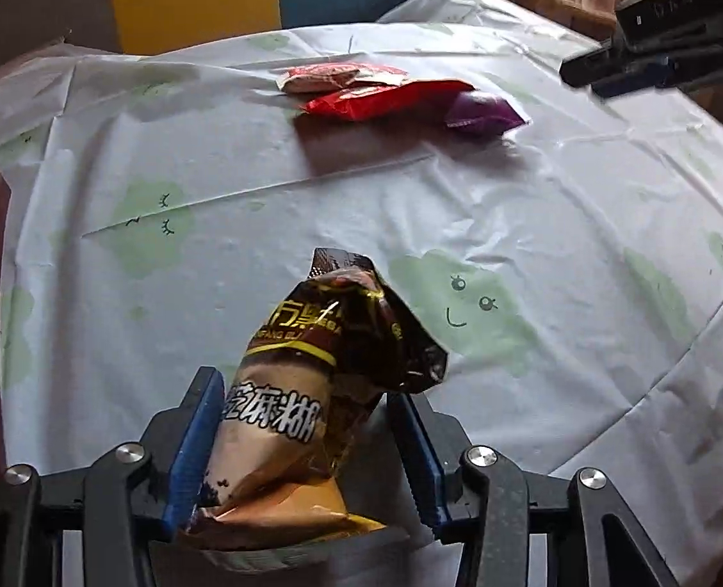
Operator: Depth check: which is nearer the camera, the point at (208, 386) or the point at (604, 85)? Answer in a sentence.
Robot: Of the point at (208, 386) and the point at (604, 85), nearest the camera position is the point at (208, 386).
Operator: Is the brown snack packet at pixel (307, 393) more than 4 cm from where the picture was taken? Answer yes or no.
Robot: yes
Operator: What's the camera depth reading for the point at (557, 255)? Answer in a sentence.
Robot: The point at (557, 255) has a depth from the camera of 17.8 cm.
Operator: Work out how far the point at (38, 449) is from the camera's viewpoint. Answer in a sentence.
Robot: The z-distance from the camera to the point at (38, 449) is 9.9 cm.
Operator: The brown snack packet at pixel (307, 393) and the point at (395, 249): distance? Answer in a sentence.
Robot: The real-world distance between the brown snack packet at pixel (307, 393) and the point at (395, 249) is approximately 9.7 cm.
Operator: Quick one: the point at (554, 14) nearer the lens than the point at (490, 333)? Answer yes or no.
Robot: no
